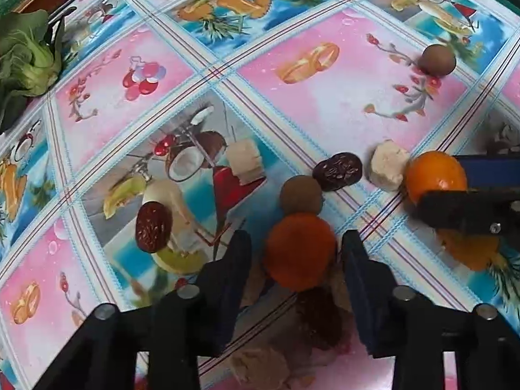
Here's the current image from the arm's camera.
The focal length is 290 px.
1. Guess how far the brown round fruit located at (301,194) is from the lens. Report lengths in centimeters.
Depth: 13.6 centimeters.
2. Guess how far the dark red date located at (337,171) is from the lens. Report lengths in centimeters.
Depth: 14.3 centimeters.
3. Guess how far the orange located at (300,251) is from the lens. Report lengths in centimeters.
Depth: 11.0 centimeters.
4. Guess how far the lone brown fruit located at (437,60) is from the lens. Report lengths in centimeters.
Depth: 17.6 centimeters.
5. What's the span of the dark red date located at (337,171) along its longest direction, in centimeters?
Somewhere around 2.6 centimeters.
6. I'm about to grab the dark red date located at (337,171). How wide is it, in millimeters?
Looks like 17 millimeters.
